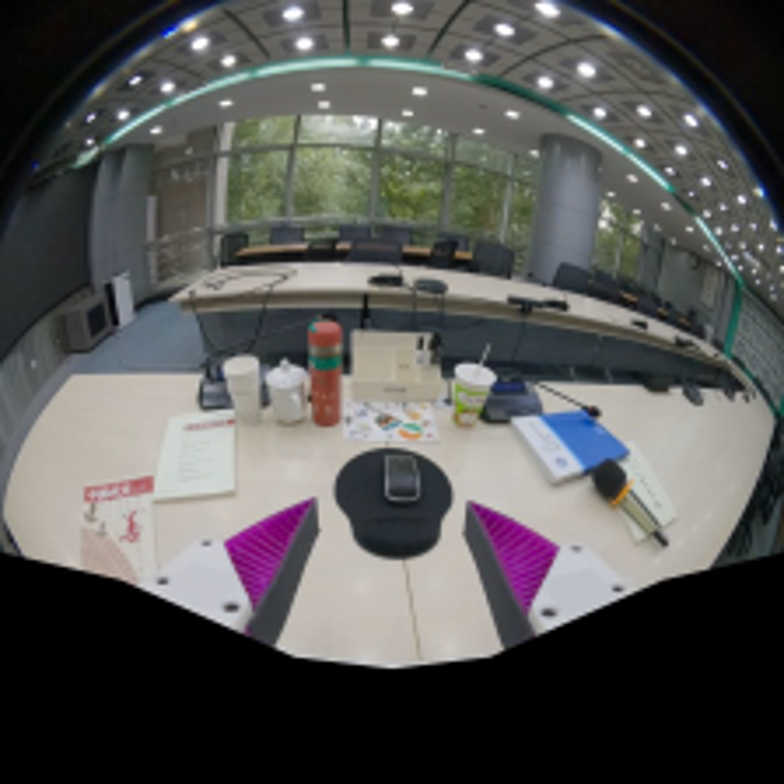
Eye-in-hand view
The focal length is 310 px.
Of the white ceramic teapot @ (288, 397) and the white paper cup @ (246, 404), the white ceramic teapot is taller.
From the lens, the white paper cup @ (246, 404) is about 60.4 cm away.
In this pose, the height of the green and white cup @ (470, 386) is 13.5 cm.
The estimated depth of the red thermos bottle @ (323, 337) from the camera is 55.5 cm.
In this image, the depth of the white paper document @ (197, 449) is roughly 53.1 cm.
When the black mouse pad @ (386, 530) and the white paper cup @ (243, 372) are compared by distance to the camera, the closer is the black mouse pad.
